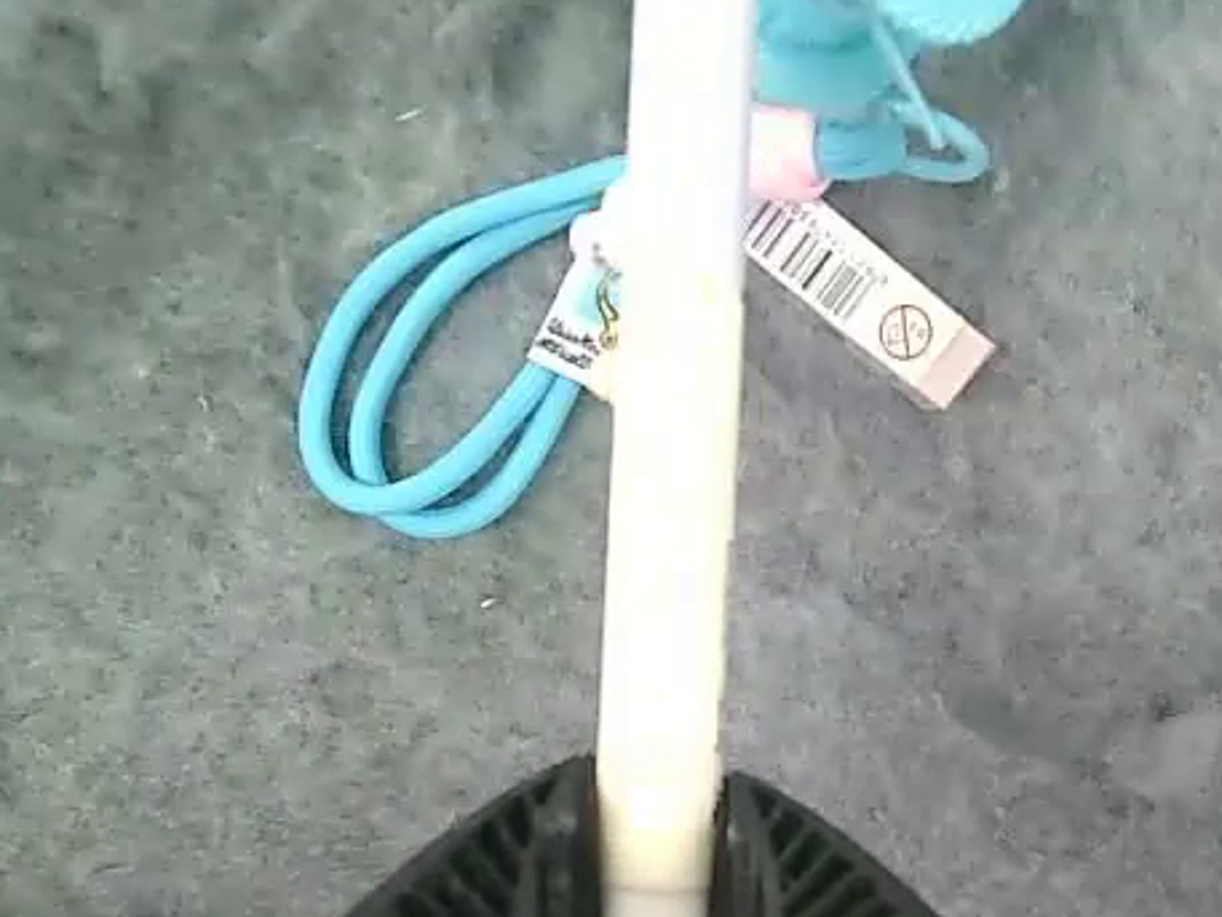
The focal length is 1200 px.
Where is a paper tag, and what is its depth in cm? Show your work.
Position in the image: (803, 241)
Edge pixels: (834, 326), (892, 259)
Span in pixels = sqrt((892 - 834)**2 + (326 - 259)**2) = 89 px
Real span ~ 1.6 cm
Depth = focal length * real span / span in pixels = 1200 * 1.6 / 89 = 21.6 cm
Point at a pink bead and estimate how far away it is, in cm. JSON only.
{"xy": [784, 132], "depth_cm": 20.2}
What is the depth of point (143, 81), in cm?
21.1
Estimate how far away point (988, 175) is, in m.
0.24
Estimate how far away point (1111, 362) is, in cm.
24.5
